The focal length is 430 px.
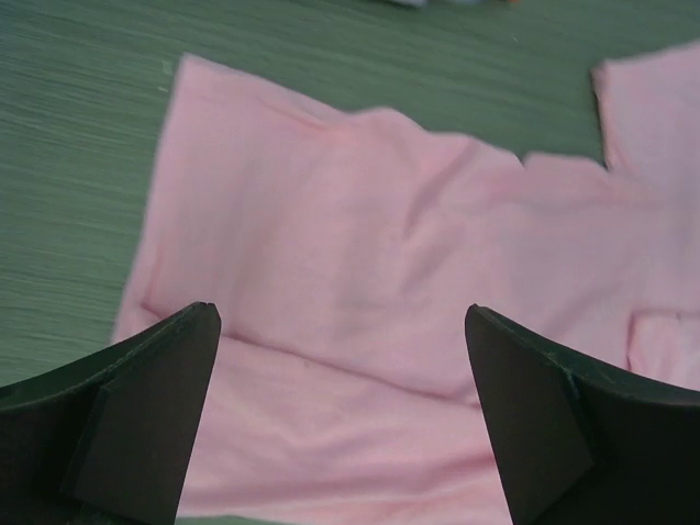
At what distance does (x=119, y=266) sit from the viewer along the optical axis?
0.312 metres

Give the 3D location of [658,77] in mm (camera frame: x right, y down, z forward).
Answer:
(282, -169, 390)

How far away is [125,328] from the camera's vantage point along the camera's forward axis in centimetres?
30.4

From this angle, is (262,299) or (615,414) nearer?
(615,414)

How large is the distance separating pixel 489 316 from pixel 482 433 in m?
0.238

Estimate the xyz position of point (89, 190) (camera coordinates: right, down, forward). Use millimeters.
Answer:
(-191, -53, 314)

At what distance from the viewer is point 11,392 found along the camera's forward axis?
0.075 meters

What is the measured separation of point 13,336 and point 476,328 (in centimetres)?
31.8

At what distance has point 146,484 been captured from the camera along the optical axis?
0.097 metres

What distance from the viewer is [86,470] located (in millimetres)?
75

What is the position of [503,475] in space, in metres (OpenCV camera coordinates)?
(0.042, 0.058, 0.116)

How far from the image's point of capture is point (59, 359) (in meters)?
0.300

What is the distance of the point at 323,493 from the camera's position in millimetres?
307

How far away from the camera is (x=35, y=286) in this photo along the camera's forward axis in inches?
11.90

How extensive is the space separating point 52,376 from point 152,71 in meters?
0.311

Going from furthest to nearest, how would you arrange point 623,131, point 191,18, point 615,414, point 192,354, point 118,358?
point 623,131, point 191,18, point 192,354, point 118,358, point 615,414

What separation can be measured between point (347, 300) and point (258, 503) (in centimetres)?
15.6

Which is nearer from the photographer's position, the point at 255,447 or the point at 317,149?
the point at 255,447

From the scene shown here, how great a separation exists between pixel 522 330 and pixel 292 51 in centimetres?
31.2

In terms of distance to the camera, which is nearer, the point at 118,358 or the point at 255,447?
the point at 118,358

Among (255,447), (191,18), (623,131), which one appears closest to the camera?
(255,447)

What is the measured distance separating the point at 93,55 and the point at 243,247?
185 mm

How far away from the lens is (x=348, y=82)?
13.81 inches
